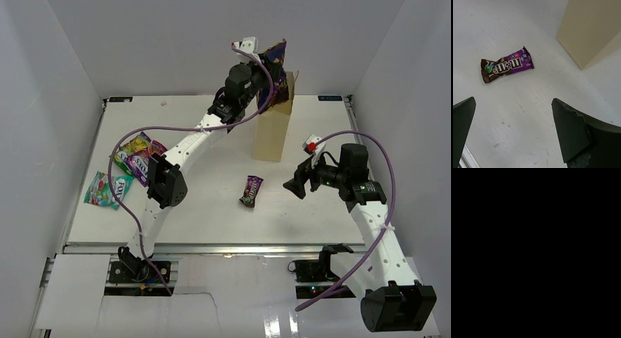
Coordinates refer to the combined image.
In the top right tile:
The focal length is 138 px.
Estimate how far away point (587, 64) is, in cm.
33.8
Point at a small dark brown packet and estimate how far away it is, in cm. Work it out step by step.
Location: (507, 64)
Edges: (481, 72), (531, 57)
Apparent size = sqrt((531 - 481)^2 + (72 - 57)^2) = 52 px
True size ≈ 12.7 cm
Distance from the camera = focal length * true size / apparent size = 138 * 12.7 / 52 = 33.7 cm
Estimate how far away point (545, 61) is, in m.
0.350
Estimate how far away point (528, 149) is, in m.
0.307
